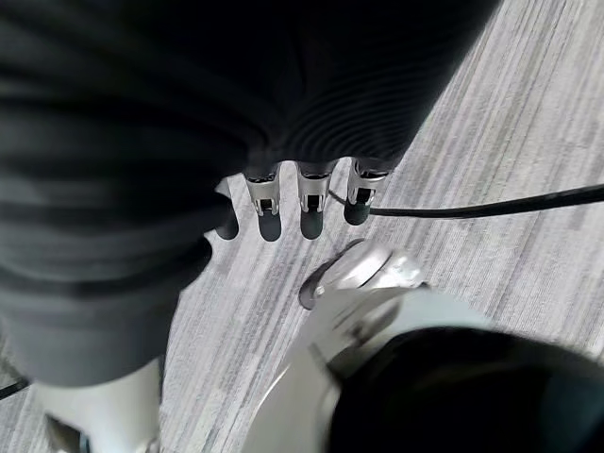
the spot at [318, 426] range from camera - 0.122 metres.
farther target (the spot at [249, 119], the spot at [563, 23]) - The spot at [563, 23].
the spot at [434, 52] distance from lens - 0.063 metres.
range to the spot at [497, 237] - 0.600 metres.
the spot at [29, 67] distance to camera - 0.041 metres.
